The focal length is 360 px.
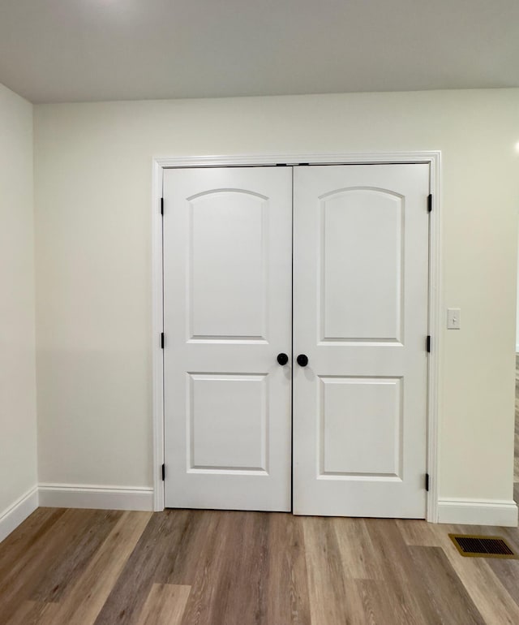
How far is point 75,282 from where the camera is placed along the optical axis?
7.45 feet

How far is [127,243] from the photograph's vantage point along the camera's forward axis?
7.34 ft

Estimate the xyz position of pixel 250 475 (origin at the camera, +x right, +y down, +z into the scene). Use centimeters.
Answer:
(-5, 101, 223)

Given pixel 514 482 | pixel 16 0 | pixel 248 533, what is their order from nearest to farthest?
pixel 16 0 → pixel 248 533 → pixel 514 482

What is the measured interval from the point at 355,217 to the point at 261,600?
78.9 inches

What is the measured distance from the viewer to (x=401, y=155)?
2.10m

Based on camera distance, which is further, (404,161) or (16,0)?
(404,161)

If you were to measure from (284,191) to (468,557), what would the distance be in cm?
222

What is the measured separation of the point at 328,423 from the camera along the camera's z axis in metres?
2.20

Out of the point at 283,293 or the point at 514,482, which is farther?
the point at 514,482

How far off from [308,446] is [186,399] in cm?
81

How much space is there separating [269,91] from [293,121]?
21 cm

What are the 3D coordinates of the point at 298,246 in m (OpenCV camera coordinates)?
(0.23, -0.40, 2.17)

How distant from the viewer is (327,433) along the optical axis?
2.20m

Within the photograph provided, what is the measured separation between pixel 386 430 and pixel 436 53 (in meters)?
2.01

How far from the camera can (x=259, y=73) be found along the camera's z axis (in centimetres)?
191

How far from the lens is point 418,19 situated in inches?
60.2

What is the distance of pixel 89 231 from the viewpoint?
7.38 feet

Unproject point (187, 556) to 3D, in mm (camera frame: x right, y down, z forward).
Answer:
(-372, 1264, 1873)

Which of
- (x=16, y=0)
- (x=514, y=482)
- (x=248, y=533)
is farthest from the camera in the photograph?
(x=514, y=482)

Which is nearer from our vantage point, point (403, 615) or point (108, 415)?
point (403, 615)

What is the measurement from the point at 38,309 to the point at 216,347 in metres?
1.16

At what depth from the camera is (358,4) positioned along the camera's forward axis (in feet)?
4.72
